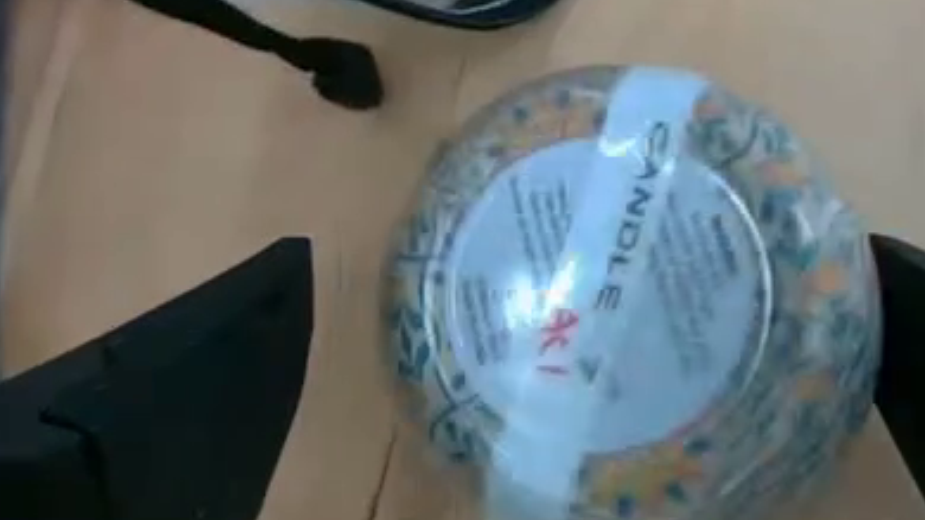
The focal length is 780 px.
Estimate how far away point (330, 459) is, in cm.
13.3
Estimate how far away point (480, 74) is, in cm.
14.6
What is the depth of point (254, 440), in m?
0.085
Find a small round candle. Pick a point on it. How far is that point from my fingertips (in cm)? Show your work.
Where the fingertips would meet: at (602, 280), depth ≈ 10.9 cm
Small round candle: at (632, 302), depth ≈ 8.8 cm
Ahead = object depth − fingertip depth = 8.8 − 10.9 = -2.1 cm
Right of the fingertips ≈ 0.1 cm
Down from the fingertips ≈ -0.1 cm
Straight-line distance = √(ahead² + right² + down²) = √((-2.1)² + 0.1² + (-0.1)²) = 2.1 cm
